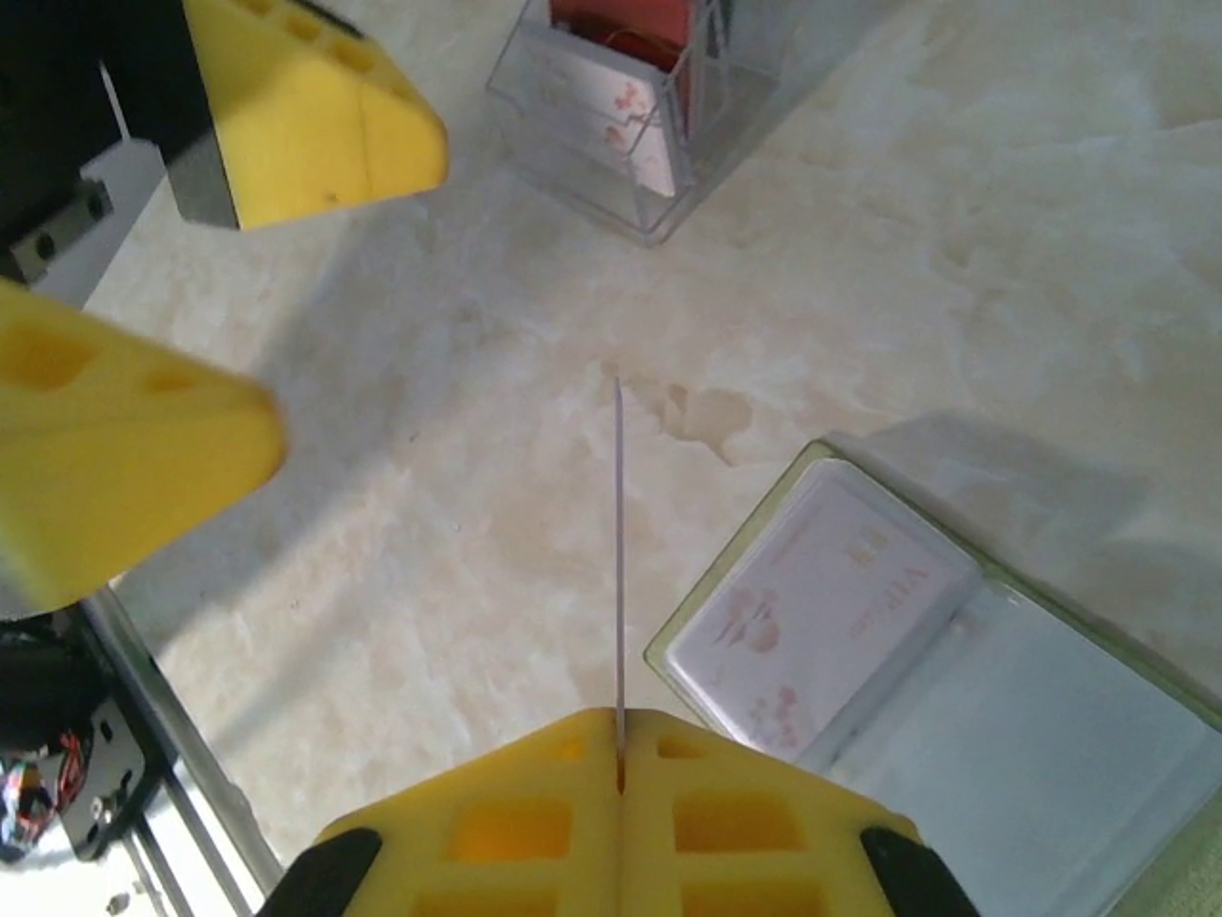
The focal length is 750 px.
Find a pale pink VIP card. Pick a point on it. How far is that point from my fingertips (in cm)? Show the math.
Where the fingertips would meet: pixel (616, 750), depth ≈ 9.3 cm
Pale pink VIP card: pixel (846, 574), depth ≈ 25.1 cm
Ahead = object depth − fingertip depth = 25.1 − 9.3 = 15.8 cm
Right of the fingertips ≈ 7.8 cm
Down from the fingertips ≈ 0.1 cm
Total distance = √(ahead² + right² + down²) = √(15.8² + 7.8² + 0.1²) = 17.6 cm
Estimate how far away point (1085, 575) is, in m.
0.229
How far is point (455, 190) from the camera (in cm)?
41.3
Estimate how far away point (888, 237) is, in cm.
28.7
